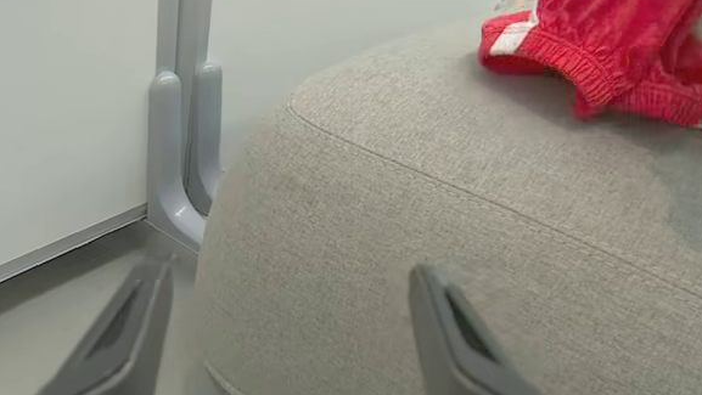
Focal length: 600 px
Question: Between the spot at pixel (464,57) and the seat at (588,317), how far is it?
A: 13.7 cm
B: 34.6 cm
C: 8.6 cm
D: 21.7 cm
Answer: D: 21.7 cm

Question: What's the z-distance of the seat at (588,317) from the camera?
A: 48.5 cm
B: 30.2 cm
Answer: B: 30.2 cm

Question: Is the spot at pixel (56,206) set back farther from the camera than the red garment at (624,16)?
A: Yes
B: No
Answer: A: Yes

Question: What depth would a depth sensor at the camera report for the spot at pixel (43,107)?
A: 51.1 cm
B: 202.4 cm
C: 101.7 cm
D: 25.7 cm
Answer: A: 51.1 cm

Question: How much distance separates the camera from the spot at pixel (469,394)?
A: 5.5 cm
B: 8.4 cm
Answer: B: 8.4 cm

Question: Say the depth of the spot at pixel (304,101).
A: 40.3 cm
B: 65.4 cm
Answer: A: 40.3 cm

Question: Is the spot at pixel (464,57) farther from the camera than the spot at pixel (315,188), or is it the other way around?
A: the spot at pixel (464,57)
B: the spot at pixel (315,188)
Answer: A: the spot at pixel (464,57)

